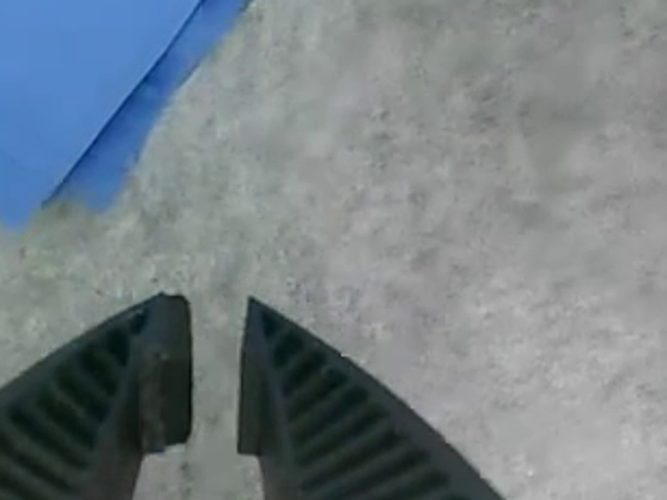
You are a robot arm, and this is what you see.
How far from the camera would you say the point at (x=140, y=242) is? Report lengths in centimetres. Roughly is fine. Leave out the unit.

24

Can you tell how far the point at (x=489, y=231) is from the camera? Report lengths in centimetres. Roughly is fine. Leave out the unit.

26

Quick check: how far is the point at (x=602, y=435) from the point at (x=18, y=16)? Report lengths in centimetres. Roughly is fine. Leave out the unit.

19

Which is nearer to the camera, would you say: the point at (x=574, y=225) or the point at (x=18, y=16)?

point at (x=18, y=16)

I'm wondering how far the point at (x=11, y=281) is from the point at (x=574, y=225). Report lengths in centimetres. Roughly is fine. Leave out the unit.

14

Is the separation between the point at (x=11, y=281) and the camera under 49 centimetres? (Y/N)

Y

